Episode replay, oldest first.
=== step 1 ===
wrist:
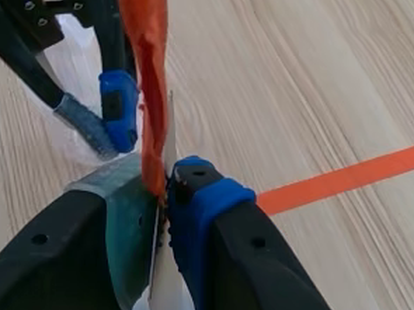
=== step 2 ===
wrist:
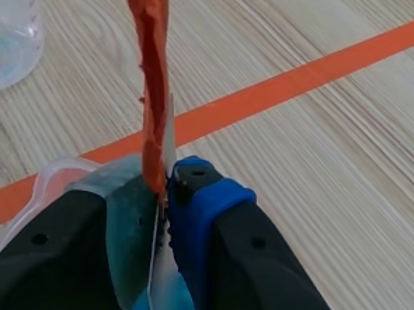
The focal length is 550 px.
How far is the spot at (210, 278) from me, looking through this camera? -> roughly 10.2cm
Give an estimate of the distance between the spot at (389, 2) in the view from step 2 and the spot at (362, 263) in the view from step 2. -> roughly 21.4cm
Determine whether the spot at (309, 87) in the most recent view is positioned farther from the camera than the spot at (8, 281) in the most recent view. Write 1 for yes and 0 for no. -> 1
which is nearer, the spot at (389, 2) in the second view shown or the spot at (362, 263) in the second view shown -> the spot at (362, 263) in the second view shown
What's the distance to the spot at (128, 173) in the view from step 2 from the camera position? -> roughly 11.5cm
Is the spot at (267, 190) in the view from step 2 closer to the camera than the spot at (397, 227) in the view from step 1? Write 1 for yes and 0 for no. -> 1
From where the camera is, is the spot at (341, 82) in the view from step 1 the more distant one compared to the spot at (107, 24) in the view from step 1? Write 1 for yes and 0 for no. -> 1
